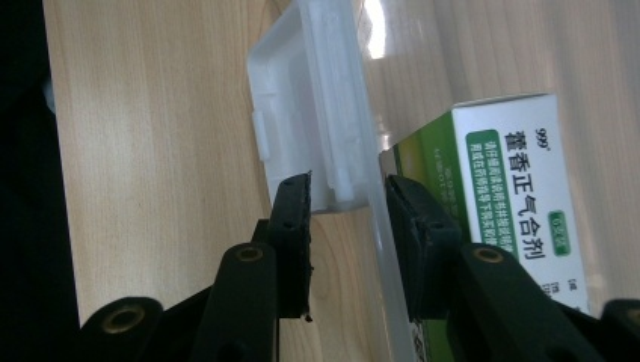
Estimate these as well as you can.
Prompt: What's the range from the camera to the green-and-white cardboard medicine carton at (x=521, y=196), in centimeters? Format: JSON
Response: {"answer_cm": 8.6}

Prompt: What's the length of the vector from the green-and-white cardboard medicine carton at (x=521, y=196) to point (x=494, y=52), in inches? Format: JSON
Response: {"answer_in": 5.3}

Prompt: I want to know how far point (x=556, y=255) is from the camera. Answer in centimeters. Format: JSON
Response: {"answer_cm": 8.5}

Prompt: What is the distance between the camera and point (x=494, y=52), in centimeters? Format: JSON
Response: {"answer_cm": 18.5}

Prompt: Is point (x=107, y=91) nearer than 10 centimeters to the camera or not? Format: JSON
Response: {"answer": false}

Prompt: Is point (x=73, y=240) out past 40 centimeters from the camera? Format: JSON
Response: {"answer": false}

